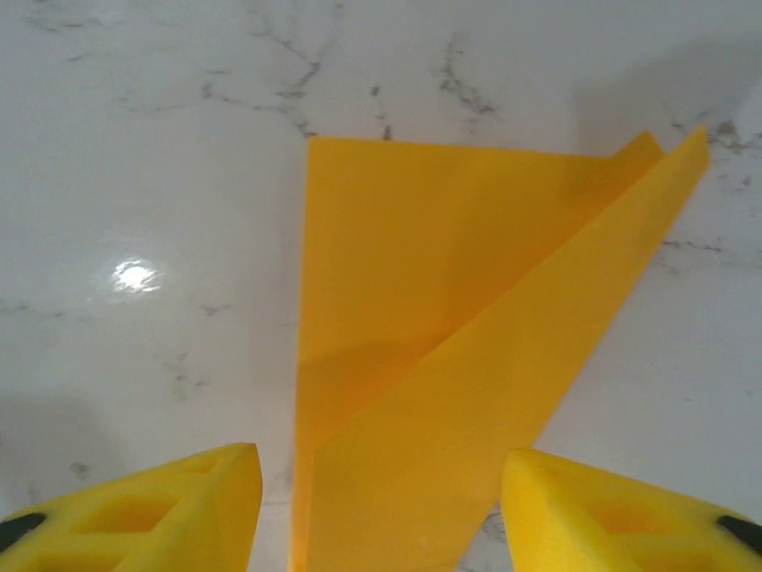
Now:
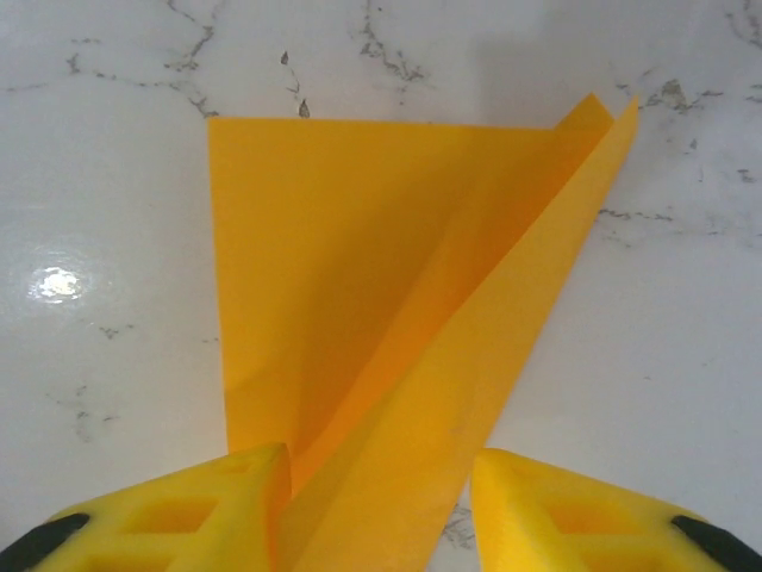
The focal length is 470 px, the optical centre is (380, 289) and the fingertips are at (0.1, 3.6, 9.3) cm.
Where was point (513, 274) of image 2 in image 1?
[563, 289]
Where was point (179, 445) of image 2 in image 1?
[254, 411]
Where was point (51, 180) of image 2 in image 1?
[177, 183]
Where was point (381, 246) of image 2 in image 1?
[444, 254]
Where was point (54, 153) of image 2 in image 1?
[182, 160]
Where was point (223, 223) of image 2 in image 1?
[311, 225]
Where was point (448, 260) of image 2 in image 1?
[503, 271]
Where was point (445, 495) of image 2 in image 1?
[482, 491]
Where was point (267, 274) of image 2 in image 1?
[344, 270]
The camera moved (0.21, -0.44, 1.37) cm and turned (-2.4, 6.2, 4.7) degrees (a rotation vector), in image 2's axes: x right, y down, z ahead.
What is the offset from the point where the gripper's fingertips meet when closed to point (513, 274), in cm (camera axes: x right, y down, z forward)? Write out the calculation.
In image 1: (563, 289)
Lens distortion: small
Without the rotation = (563, 289) rotated by (2.4, -6.2, -4.7) degrees = (505, 257)
Parallax in y = 257 - 274 = -17 px
Pixels from centre = 257 - 289 = -32 px
Depth = (focal length * move down - pixels from centre * move ahead) / parallax = (470 * (-0.44) - (-32) * 1.37) / (-17) = (-206.8 - (-43.84)) / (-17) = -162.96 / (-17) = 9.6 cm
Right of the camera = (x - centre x) * depth / focal length = (513 - 380) * 9.6 / 470 = 2.7 cm
Down from the camera = (y - centre y) * depth / focal length = (274 - 289) * 9.6 / 470 = -0.3 cm
From the fingertips = (right, down, depth) - fingertips = (2.7, -0.3, 9.6) - (0.1, 3.6, 9.3) = (2.6, -3.9, 0.3) cm
Would the fingertips close on that exact spot? no
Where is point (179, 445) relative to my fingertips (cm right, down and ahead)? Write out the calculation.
In image 1: (254, 411)
Lens distortion: small
Without the rotation = (254, 411) rotated by (2.4, -6.2, -4.7) degrees = (209, 406)
Parallax in y = 406 - 445 = -39 px
Pixels from centre = 406 - 289 = 117 px
Depth = (focal length * move down - pixels from centre * move ahead) / parallax = (470 * (-0.44) - 117 * 1.37) / (-39) = (-206.8 - 160.29) / (-39) = -367.09 / (-39) = 9.4 cm
Right of the camera = (x - centre x) * depth / focal length = (179 - 380) * 9.4 / 470 = -4.0 cm
Down from the camera = (y - centre y) * depth / focal length = (445 - 289) * 9.4 / 470 = 3.1 cm
From the fingertips = (right, down, depth) - fingertips = (-4.0, 3.1, 9.4) - (0.1, 3.6, 9.3) = (-4.1, -0.5, 0.1) cm
Would the fingertips close on that exact spot? maybe
